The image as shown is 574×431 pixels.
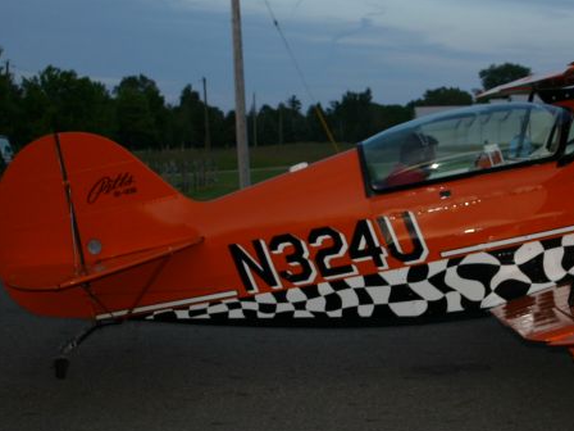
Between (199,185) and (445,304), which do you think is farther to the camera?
(199,185)

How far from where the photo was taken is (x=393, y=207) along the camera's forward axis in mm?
6839

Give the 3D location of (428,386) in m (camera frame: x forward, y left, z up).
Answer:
(6.92, -1.02, -1.24)

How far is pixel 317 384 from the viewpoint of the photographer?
7212mm

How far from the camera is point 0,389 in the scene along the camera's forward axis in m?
7.69

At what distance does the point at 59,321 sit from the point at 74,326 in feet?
0.69

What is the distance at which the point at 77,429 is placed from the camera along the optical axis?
6.46 metres

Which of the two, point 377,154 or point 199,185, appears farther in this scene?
point 199,185

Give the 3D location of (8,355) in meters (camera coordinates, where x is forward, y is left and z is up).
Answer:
(8.91, 2.41, -1.23)

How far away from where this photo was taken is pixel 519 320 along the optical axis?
633 cm

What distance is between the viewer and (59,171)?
7.24m

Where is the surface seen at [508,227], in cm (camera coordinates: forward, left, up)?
(669, -156, -9)

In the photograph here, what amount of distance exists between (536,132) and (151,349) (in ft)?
13.2

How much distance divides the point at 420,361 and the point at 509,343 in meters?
0.92

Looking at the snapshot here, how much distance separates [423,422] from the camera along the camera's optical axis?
6040mm

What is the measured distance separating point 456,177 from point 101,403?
297 centimetres

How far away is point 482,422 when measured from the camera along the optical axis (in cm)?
593

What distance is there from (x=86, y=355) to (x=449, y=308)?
346 cm

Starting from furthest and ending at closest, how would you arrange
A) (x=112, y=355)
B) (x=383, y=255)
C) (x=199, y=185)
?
(x=199, y=185) > (x=112, y=355) > (x=383, y=255)

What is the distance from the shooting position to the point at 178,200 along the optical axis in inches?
289

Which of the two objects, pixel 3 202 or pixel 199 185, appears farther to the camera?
pixel 199 185

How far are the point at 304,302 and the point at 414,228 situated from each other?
0.95 m

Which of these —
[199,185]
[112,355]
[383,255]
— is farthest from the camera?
[199,185]
